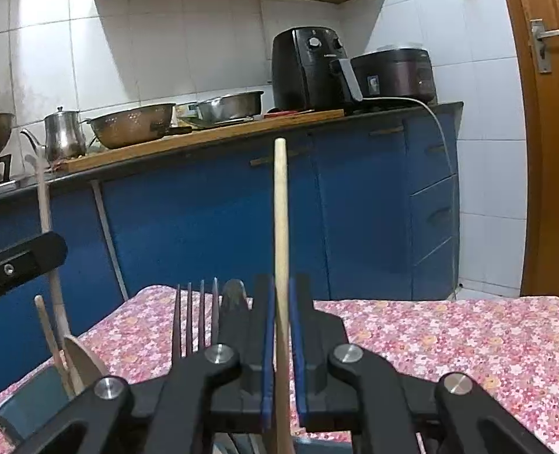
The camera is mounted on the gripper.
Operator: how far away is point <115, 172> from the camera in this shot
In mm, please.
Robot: 524
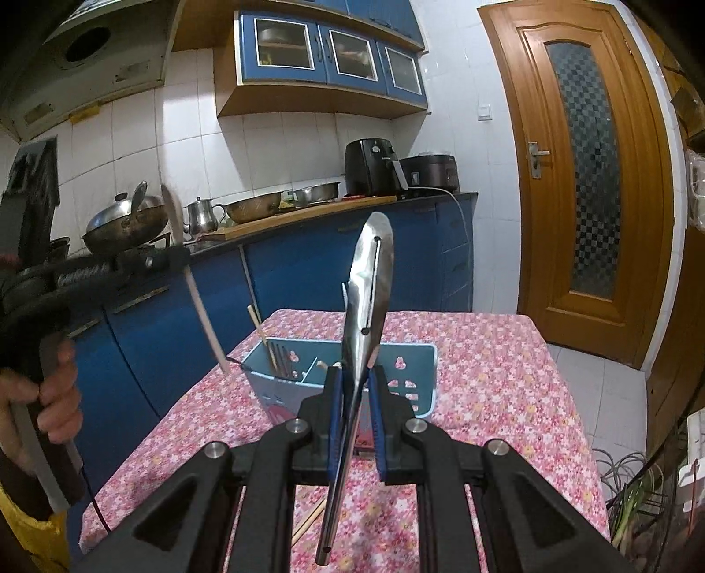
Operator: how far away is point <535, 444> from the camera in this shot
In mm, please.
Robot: 215
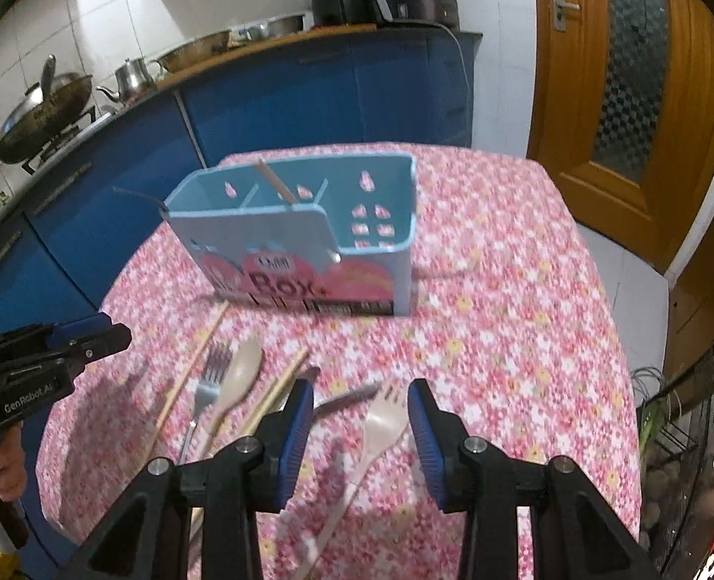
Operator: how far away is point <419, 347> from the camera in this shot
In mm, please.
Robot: 215
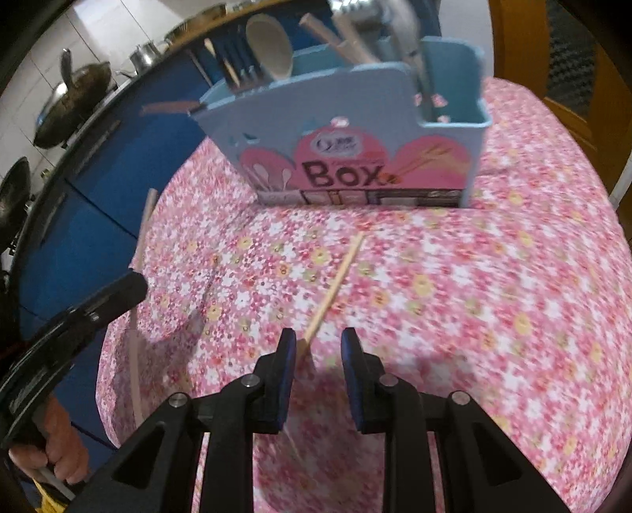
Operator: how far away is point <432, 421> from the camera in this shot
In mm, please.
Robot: 63
